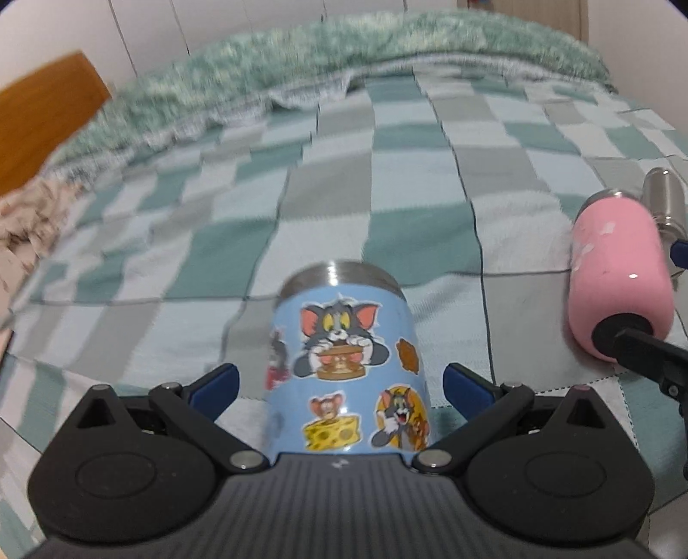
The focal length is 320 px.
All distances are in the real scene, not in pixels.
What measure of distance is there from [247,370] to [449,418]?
0.138 metres

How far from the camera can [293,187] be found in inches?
14.24

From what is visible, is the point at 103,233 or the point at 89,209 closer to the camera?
the point at 103,233

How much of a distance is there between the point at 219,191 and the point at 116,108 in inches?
31.41

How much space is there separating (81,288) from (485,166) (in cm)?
55.1

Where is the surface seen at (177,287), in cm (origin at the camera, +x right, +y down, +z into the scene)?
(-16.9, -0.1, 29.7)

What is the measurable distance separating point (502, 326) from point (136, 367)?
29.8cm

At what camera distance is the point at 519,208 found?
0.275 m

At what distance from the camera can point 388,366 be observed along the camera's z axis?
0.131 m

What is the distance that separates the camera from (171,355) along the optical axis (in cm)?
23.8

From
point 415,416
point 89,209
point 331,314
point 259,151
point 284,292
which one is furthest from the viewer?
point 89,209

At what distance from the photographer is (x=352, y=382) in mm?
123

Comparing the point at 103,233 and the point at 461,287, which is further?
the point at 103,233

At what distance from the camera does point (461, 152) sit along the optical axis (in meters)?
0.356

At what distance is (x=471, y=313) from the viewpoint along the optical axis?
218mm

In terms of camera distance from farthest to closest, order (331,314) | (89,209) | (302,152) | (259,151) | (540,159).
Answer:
(89,209), (259,151), (302,152), (540,159), (331,314)

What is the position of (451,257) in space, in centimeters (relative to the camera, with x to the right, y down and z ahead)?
(8.8, -2.5, 25.4)

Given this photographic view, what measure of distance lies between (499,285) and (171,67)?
3.472ft

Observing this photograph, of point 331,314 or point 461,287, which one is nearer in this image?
point 331,314

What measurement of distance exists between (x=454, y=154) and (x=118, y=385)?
438 millimetres

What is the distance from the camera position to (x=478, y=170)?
326 millimetres

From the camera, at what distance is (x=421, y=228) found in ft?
0.924

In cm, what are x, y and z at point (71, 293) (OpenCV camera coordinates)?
(-39.4, 0.8, 34.1)
